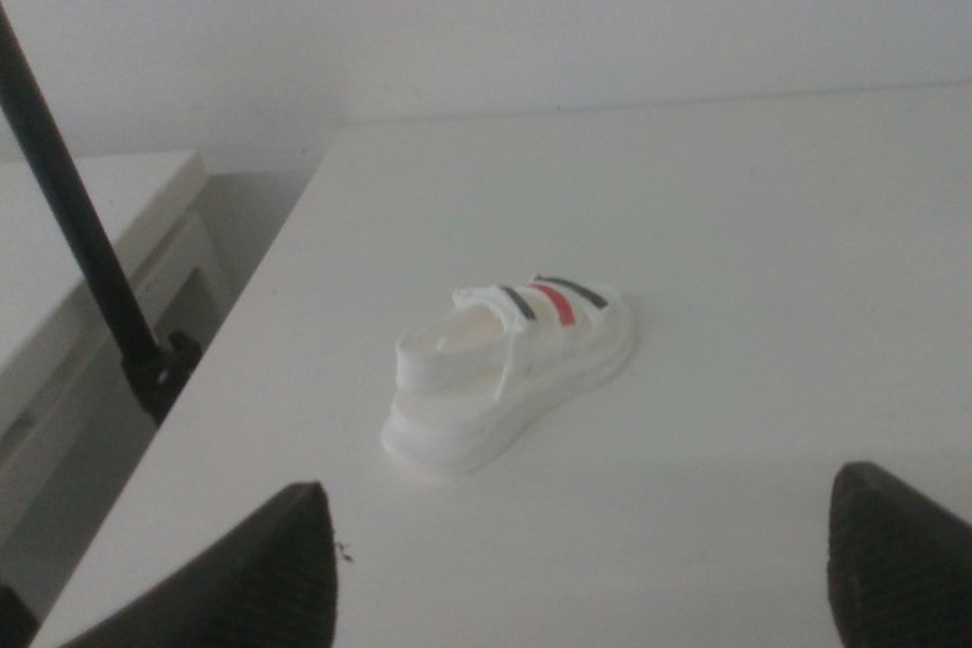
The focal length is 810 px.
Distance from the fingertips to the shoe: 20.7 centimeters.
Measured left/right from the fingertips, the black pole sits 25.9 centimeters to the left.
